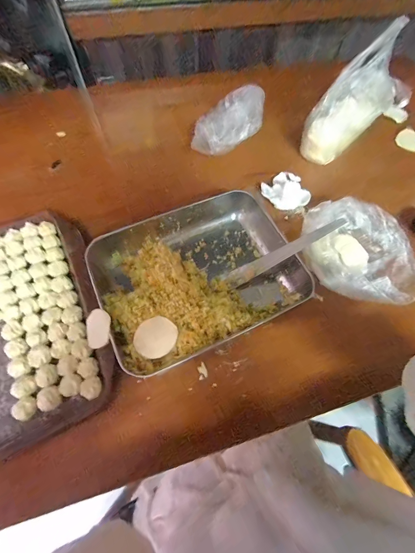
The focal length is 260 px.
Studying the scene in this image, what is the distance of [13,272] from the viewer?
1.132ft

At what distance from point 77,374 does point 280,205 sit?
37.8 centimetres

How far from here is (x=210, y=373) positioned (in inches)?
12.40

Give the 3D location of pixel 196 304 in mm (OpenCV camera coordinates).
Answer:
(-14, 33, 307)

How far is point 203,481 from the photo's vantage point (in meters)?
0.45

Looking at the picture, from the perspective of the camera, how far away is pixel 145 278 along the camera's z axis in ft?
1.09

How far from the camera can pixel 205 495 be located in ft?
1.41

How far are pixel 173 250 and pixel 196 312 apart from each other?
0.12 m

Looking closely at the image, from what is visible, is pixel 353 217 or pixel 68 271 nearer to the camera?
pixel 68 271

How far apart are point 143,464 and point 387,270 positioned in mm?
416

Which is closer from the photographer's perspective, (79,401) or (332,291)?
(79,401)

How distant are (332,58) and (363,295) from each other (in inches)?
32.55

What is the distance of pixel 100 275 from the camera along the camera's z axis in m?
0.36

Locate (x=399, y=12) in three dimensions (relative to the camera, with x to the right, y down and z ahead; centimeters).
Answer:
(58.4, -80.3, 77.6)

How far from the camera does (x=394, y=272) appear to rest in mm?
387

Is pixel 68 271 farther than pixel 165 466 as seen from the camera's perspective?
Yes

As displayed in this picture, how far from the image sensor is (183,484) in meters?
0.45

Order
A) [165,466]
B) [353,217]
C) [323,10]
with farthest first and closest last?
[323,10], [353,217], [165,466]

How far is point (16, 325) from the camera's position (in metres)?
0.31

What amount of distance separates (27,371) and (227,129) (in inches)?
17.82

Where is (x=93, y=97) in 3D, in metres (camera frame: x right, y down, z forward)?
(-0.309, -0.487, 0.694)

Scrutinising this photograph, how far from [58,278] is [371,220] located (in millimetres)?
464

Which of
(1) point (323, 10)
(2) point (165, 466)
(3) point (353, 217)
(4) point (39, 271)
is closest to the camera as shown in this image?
(2) point (165, 466)
